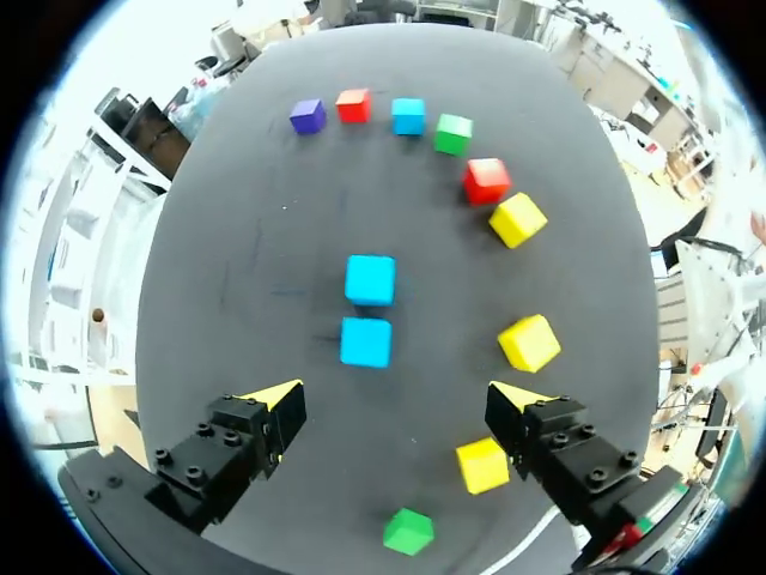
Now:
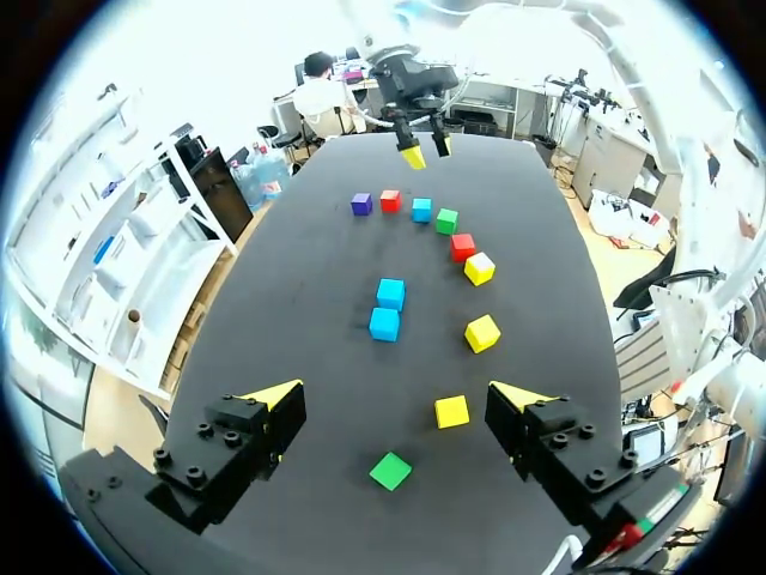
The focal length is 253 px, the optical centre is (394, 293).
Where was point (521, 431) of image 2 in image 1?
on the gripper
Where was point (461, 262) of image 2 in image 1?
[485, 207]
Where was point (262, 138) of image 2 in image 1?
[201, 71]
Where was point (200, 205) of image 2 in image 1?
[138, 164]
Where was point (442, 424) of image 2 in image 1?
[473, 486]
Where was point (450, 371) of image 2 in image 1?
[479, 398]
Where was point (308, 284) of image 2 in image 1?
[238, 265]
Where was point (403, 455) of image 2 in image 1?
[421, 506]
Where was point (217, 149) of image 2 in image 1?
[149, 99]
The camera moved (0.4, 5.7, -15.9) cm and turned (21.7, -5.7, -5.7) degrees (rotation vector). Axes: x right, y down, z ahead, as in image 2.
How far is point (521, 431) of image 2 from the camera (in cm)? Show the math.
In image 1: it moves with the camera, so can't triangulate
Depth ≈ 7.0 cm
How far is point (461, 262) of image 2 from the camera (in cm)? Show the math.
In image 1: (485, 207)
Lens distortion: too large to triangulate
Depth ≈ 38.0 cm
